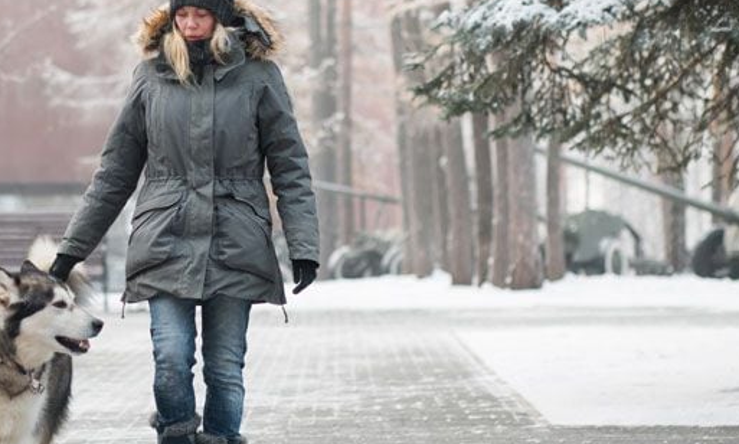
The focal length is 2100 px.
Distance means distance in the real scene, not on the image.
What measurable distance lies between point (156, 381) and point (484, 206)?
30.3m

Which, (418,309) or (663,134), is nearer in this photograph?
(663,134)

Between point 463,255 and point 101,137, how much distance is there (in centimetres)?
1789

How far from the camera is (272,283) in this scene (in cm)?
819

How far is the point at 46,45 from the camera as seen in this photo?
54.0m

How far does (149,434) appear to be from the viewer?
12.2 meters

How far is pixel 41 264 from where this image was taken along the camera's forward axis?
8.41 meters

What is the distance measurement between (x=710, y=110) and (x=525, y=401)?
2367 millimetres

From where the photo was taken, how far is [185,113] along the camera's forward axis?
8.11 meters

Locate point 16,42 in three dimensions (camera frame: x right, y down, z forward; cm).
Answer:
(-901, -458, 5337)

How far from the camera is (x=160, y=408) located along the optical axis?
8233 millimetres

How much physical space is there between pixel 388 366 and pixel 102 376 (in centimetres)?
260

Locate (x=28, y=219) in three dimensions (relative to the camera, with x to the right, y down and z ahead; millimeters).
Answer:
(-5248, -33, 32145)

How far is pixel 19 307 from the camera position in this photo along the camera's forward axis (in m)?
8.17

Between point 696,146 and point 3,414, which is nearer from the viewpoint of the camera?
point 3,414

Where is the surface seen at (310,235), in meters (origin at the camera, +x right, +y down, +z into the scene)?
(-0.23, 0.05, 8.08)

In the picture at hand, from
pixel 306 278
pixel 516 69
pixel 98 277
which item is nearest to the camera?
pixel 306 278

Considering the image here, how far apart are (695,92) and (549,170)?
78.3 ft

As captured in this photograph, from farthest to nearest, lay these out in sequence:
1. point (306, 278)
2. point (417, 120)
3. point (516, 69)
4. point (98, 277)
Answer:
point (417, 120) → point (98, 277) → point (516, 69) → point (306, 278)

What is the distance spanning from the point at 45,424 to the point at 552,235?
30.5 meters

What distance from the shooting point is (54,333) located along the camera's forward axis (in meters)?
8.14

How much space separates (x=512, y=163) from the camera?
34.8m
